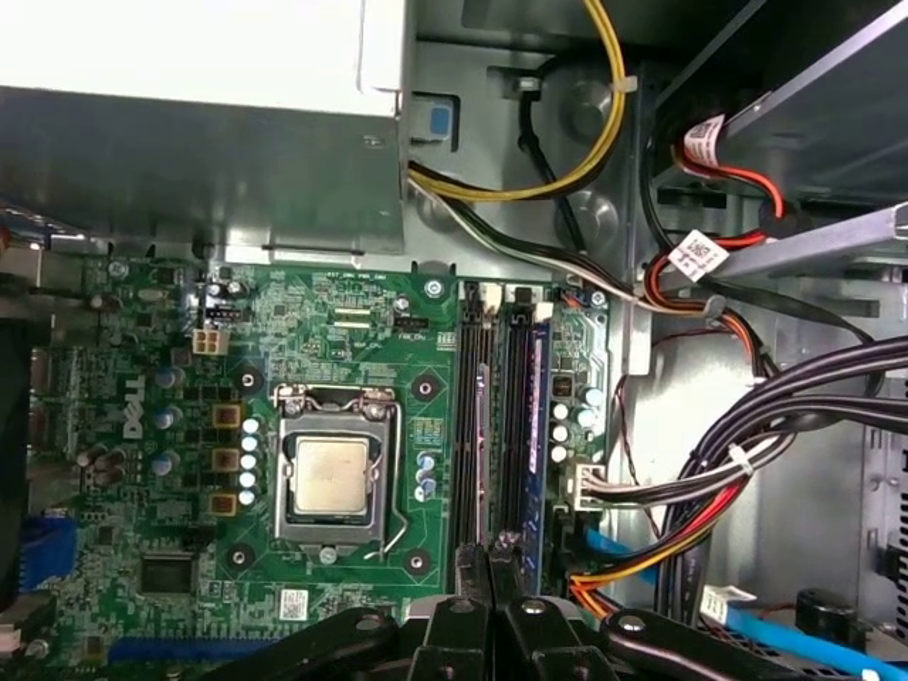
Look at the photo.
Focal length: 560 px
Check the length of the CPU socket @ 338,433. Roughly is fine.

7 cm

